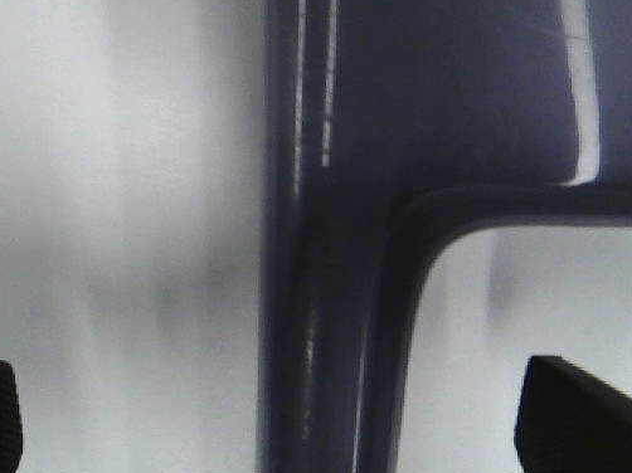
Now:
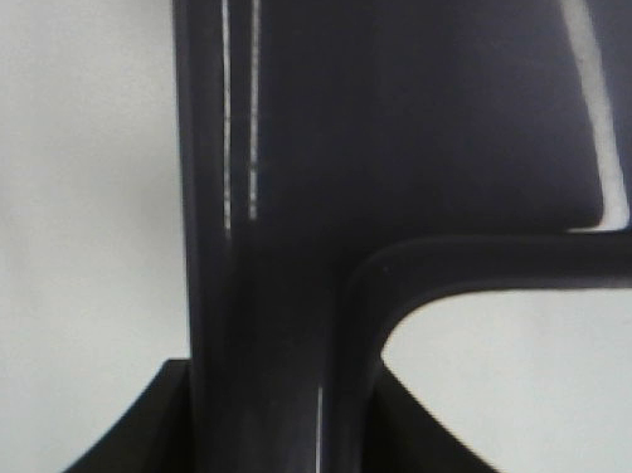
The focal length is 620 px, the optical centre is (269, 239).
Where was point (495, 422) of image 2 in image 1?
out of view
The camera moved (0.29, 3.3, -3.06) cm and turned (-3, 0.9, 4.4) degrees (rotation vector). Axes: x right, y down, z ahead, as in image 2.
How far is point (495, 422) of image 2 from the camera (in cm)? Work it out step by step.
Same point in image 1: out of view, so can't triangulate
Depth ≈ 23.0 cm
